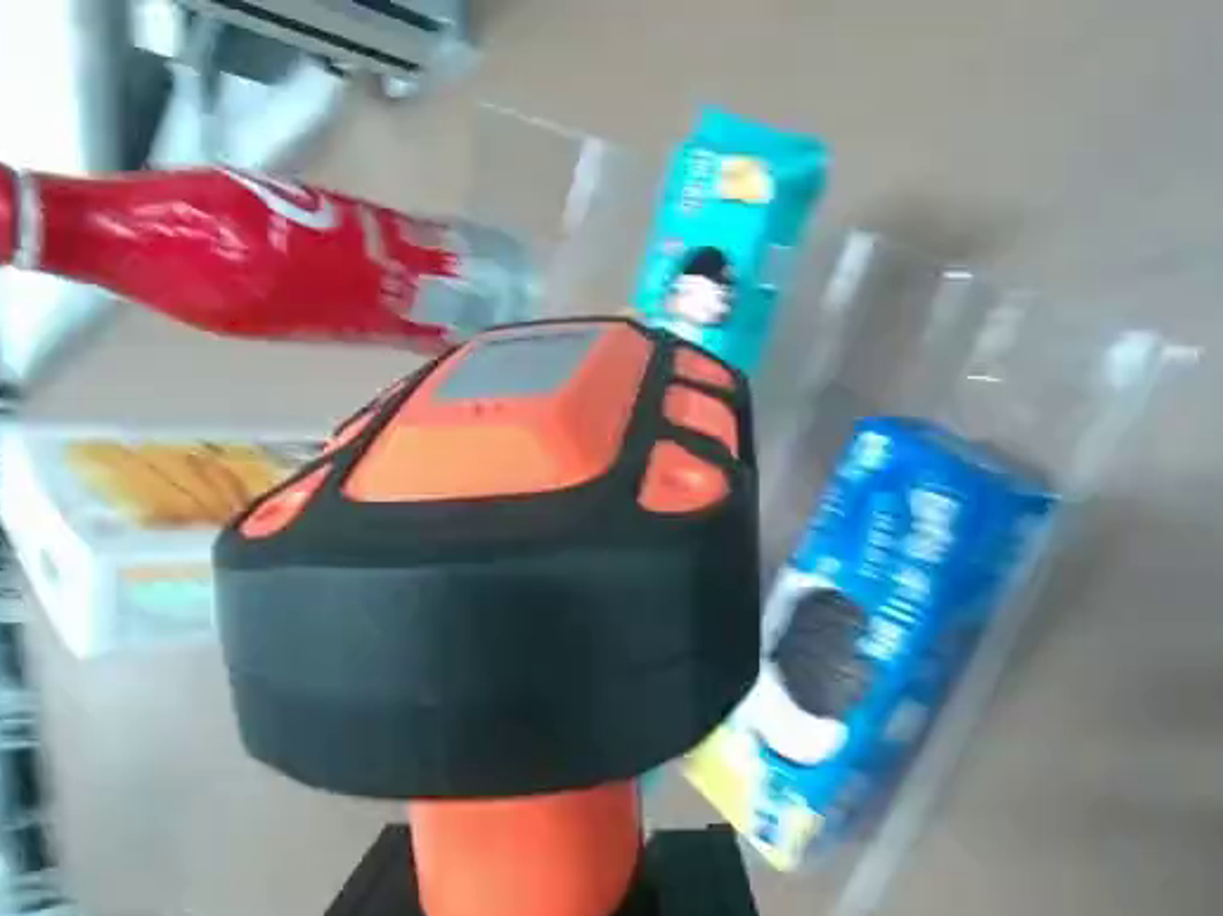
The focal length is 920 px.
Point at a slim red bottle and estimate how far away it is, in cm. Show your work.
Pixel: (209, 244)
Edges: (206, 329), (239, 171)
Span in the image = sqrt((239 - 206)**2 + (329 - 171)**2) = 161 px
Actual span ~ 4.9 cm
Distance = focal length * actual span / span in the image = 920 * 4.9 / 161 = 28.0 cm
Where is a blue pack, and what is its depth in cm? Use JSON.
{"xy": [893, 621], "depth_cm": 33.0}
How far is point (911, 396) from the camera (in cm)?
40.5
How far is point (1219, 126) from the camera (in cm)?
31.8
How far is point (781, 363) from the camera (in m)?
0.451
